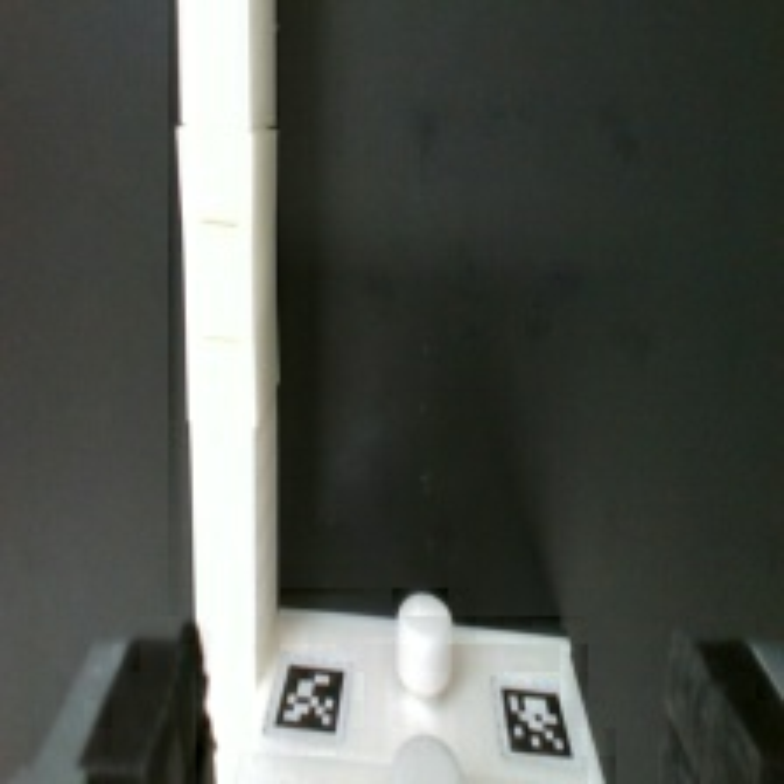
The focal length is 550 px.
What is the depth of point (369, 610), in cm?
21.7
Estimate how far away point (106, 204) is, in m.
0.195
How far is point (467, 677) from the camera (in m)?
0.197
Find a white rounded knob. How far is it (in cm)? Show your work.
Position in the image: (421, 617)
Endpoints: (397, 645), (449, 645)
Apparent span = 449 - 397 = 52 px
True span ≈ 1.8 cm
Depth = focal length · true span / apparent span = 550 · 1.8 / 52 = 19.0 cm
